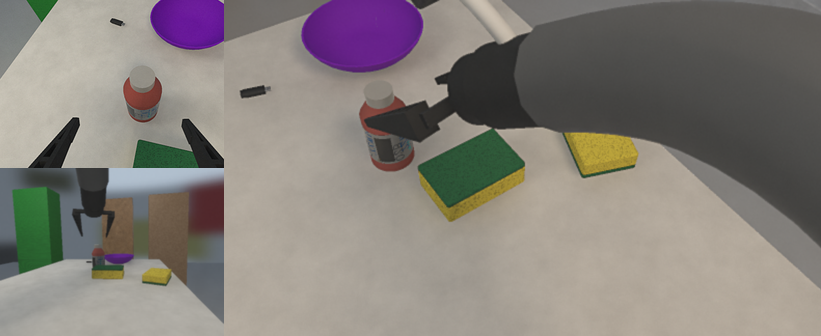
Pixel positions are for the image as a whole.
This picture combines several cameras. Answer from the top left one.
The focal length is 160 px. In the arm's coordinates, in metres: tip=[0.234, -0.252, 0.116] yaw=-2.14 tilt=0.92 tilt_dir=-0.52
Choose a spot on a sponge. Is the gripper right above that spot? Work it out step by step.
Sponge: at (164, 164)
Where the gripper would land if lowered vertically: (136, 145)
Gap right in the picture ≈ 0.036 m
Gap up in the picture ≈ -0.026 m
Picture right, in the arm's axes = (cos(yaw), sin(yaw)) = (cos(-2.14), sin(-2.14)) = (-0.539, -0.842)
Picture up, in the arm's axes = (-sin(yaw), cos(yaw)) = (0.842, -0.539)
Move = gap right × picture right + gap up × picture up = 0.036 × (-0.539, -0.842) + (-0.026) × (0.842, -0.539) = (-0.041, -0.016) m
New position = tip + move = (0.234, -0.252) + (-0.041, -0.016) = (0.193, -0.268) m
Length of the move = √((-0.041)² + (-0.016)²) = 0.044 m
Lined up (within 0.02 m)? 0.044 ≥ 0.02, so no
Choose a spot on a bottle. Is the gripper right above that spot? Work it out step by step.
Bottle: at (142, 94)
Where the gripper would land if lowered vertically: (136, 145)
Gap right in the picture ≈ 0.011 m
Gap up in the picture ≈ 0.045 m
Picture right, in the arm's axes = (cos(yaw), sin(yaw)) = (cos(-2.14), sin(-2.14)) = (-0.539, -0.842)
Picture up, in the arm's axes = (-sin(yaw), cos(yaw)) = (0.842, -0.539)
Move = gap right × picture right + gap up × picture up = 0.011 × (-0.539, -0.842) + 0.045 × (0.842, -0.539) = (0.032, -0.034) m
New position = tip + move = (0.234, -0.252) + (0.032, -0.034) = (0.266, -0.286) m
Length of the move = √(0.032² + (-0.034)²) = 0.047 m
Lined up (within 0.02 m)? 0.047 ≥ 0.02, so no
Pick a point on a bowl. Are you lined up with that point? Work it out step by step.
Bowl: at (192, 20)
Where the gripper would land if lowered vertically: (136, 145)
Gap right in the picture ≈ 0.131 m
Gap up in the picture ≈ 0.262 m
Picture right, in the arm's axes = (cos(yaw), sin(yaw)) = (cos(-2.14), sin(-2.14)) = (-0.539, -0.842)
Picture up, in the arm's axes = (-sin(yaw), cos(yaw)) = (0.842, -0.539)
Move = gap right × picture right + gap up × picture up = 0.131 × (-0.539, -0.842) + 0.262 × (0.842, -0.539) = (0.150, -0.252) m
New position = tip + move = (0.234, -0.252) + (0.150, -0.252) = (0.384, -0.504) m
Length of the move = √(0.150² + (-0.252)²) = 0.293 m
Lined up (within 0.02 m)? 0.293 ≥ 0.02, so no
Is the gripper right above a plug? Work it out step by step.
Plug: at (117, 22)
Where the gripper would land if lowered vertically: (136, 145)
Gap right in the picture ≈ -0.041 m
Gap up in the picture ≈ 0.266 m
Picture right, in the arm's axes = (cos(yaw), sin(yaw)) = (cos(-2.14), sin(-2.14)) = (-0.539, -0.842)
Picture up, in the arm's axes = (-sin(yaw), cos(yaw)) = (0.842, -0.539)
Move = gap right × picture right + gap up × picture up = -0.041 × (-0.539, -0.842) + 0.266 × (0.842, -0.539) = (0.246, -0.109) m
New position = tip + move = (0.234, -0.252) + (0.246, -0.109) = (0.480, -0.361) m
Length of the move = √(0.246² + (-0.109)²) = 0.269 m
Lined up (within 0.02 m)? 0.269 ≥ 0.02, so no
